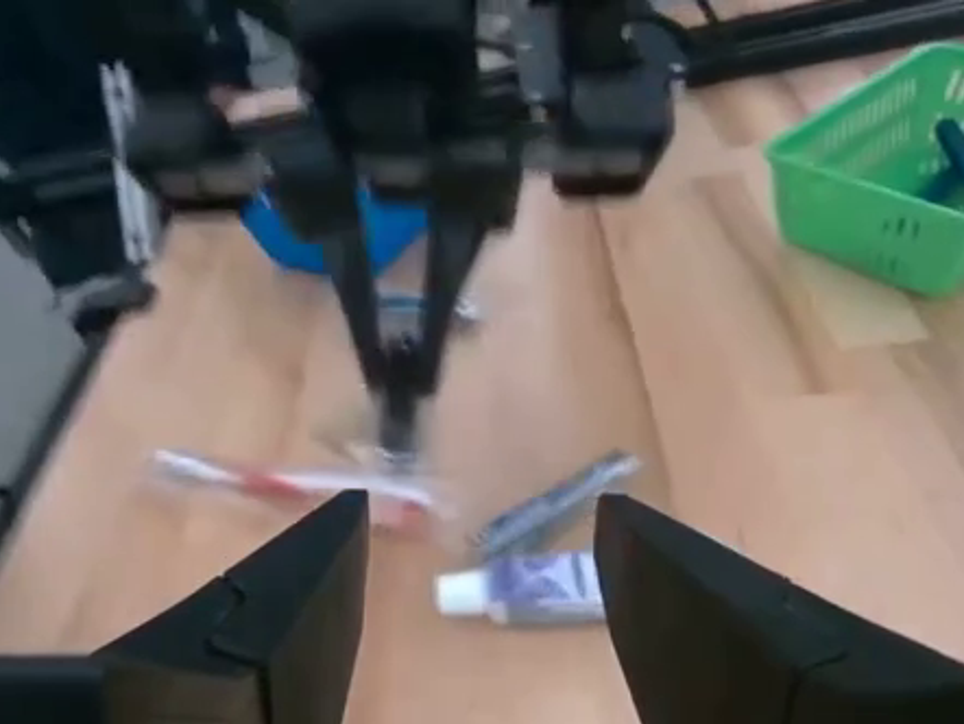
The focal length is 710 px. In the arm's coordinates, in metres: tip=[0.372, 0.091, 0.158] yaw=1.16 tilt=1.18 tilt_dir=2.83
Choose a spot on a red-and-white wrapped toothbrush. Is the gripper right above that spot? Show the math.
Red-and-white wrapped toothbrush: pixel (284, 480)
Spot straight below the gripper: below the picture
Offset right in the picture: about -0.122 m
Offset up in the picture: about 0.158 m
Picture right, in the arm's axes = (cos(yaw), sin(yaw)) = (cos(1.16), sin(1.16)) = (0.399, 0.917)
Picture up, in the arm's axes = (-sin(yaw), cos(yaw)) = (-0.917, 0.399)
Move = offset right * picture right + offset up * picture up = -0.122 * (0.399, 0.917) + 0.158 * (-0.917, 0.399) = (-0.194, -0.049) m
New position = tip + move = (0.372, 0.091) + (-0.194, -0.049) = (0.178, 0.042) m
Length of the move = sqrt((-0.194)^2 + (-0.049)^2) = 0.200 m
Lined up (within 0.02 m)? 0.200 >= 0.02, so no
